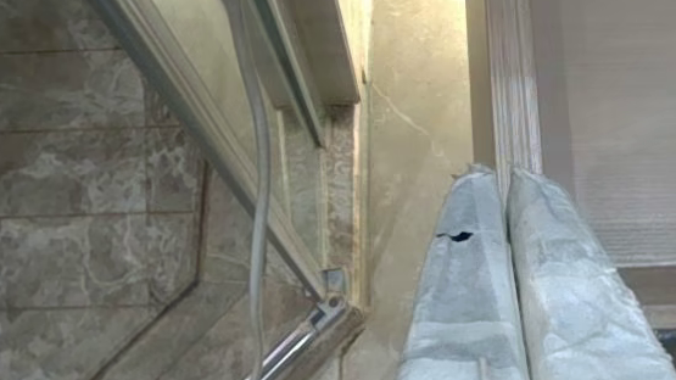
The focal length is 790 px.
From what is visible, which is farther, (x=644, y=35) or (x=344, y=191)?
(x=344, y=191)

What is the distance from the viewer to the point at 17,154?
723 mm

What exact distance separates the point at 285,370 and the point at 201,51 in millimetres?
332

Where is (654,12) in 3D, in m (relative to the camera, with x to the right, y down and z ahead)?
(0.176, -0.099, 0.430)

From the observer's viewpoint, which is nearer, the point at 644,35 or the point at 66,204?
the point at 644,35

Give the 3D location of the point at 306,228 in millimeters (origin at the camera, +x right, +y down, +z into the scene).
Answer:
(-25, 32, 626)

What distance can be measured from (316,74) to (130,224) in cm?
20.6

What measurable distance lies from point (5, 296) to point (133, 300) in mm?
103

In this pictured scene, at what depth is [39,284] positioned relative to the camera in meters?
0.670

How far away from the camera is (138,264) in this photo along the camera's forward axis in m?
0.671

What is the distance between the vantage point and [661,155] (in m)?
0.401

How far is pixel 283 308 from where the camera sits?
0.626 m

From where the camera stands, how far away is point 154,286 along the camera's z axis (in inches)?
26.06

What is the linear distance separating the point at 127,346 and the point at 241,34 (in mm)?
314

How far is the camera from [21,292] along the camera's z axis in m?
0.669

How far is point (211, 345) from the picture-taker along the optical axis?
62.8 cm

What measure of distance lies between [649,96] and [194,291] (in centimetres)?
40.0

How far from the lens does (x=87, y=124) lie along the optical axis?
729mm

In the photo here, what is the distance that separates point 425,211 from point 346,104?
115mm

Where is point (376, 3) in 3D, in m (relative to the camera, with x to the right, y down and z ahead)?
(0.037, -0.179, 0.776)
